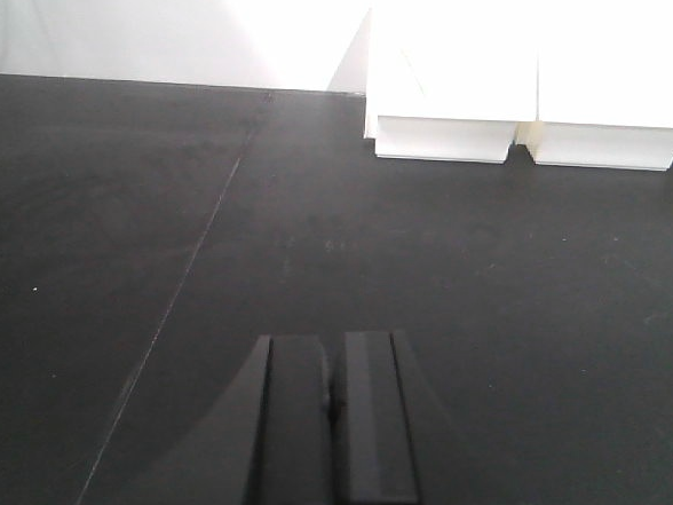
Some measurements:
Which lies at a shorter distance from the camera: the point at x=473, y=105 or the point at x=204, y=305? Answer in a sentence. Looking at the point at x=473, y=105 and the point at x=204, y=305, the camera sits closer to the point at x=204, y=305.
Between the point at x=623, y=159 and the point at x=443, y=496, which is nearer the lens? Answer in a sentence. Comparing the point at x=443, y=496 with the point at x=623, y=159, the nearer to the camera is the point at x=443, y=496.
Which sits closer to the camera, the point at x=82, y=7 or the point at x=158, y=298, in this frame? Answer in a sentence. In the depth comparison of the point at x=82, y=7 and the point at x=158, y=298, the closer one is the point at x=158, y=298.
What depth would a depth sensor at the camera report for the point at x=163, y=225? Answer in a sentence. The z-distance from the camera to the point at x=163, y=225 is 44.5 cm.
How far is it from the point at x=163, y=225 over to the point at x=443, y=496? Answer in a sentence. The estimated distance from the point at x=443, y=496 to the point at x=163, y=225 is 40.6 cm.
